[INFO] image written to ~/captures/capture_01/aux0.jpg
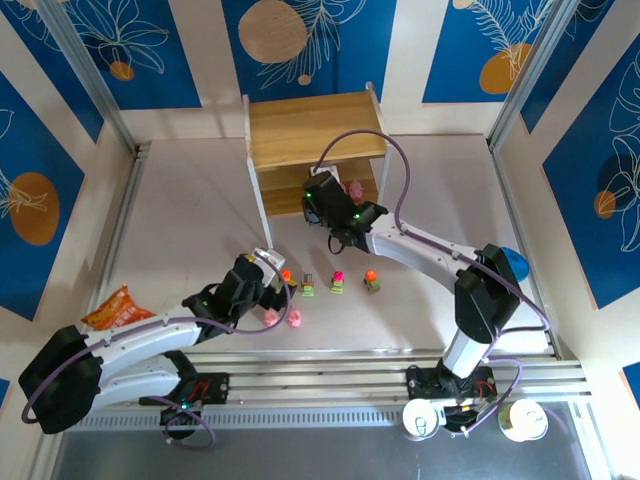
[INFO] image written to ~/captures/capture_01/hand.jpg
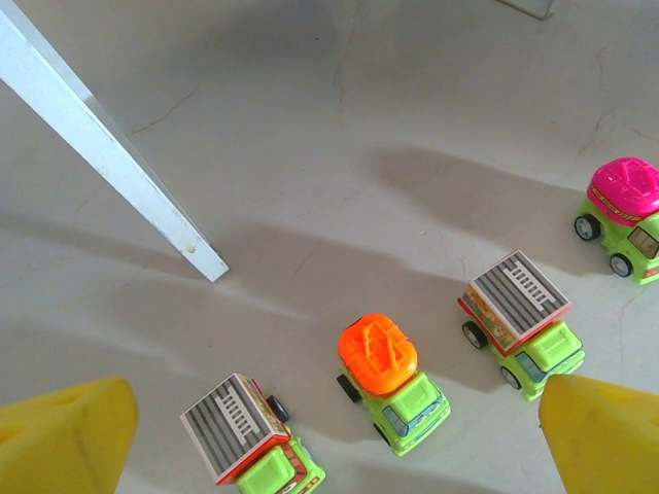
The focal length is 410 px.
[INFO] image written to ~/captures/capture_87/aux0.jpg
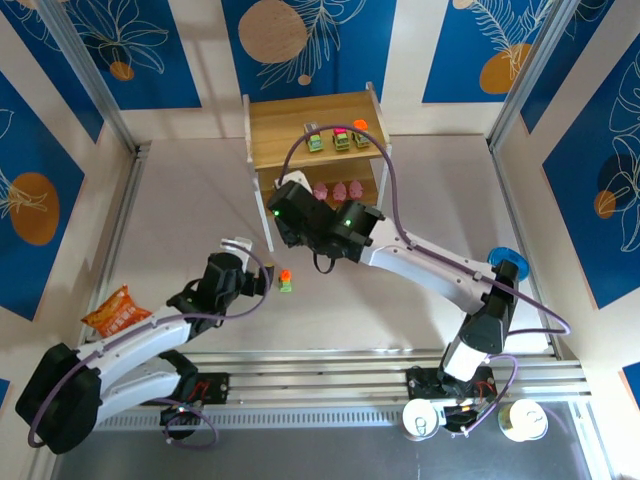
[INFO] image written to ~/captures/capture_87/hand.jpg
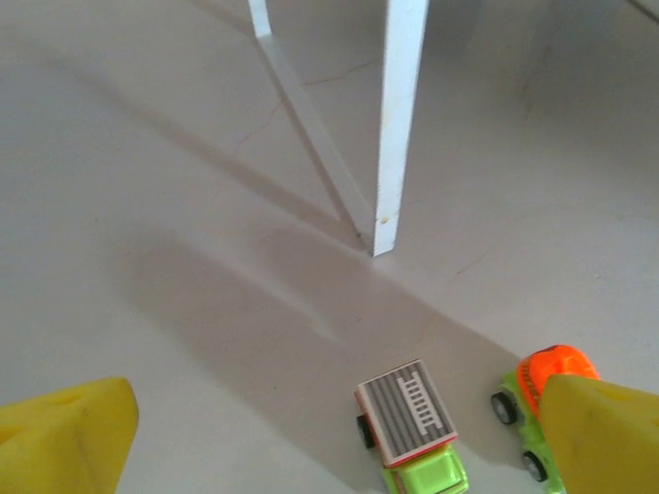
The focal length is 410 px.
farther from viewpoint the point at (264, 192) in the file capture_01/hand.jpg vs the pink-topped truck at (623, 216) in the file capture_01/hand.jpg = The point at (264, 192) in the file capture_01/hand.jpg
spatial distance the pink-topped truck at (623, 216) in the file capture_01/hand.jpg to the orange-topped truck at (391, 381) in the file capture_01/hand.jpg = 125mm
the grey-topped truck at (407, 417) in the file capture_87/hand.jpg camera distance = 141mm
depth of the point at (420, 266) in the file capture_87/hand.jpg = 209mm
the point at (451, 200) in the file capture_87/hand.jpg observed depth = 228mm
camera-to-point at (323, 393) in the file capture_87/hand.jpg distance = 180mm
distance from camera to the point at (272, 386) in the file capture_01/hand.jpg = 187mm
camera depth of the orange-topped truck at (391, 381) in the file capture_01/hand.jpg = 147mm
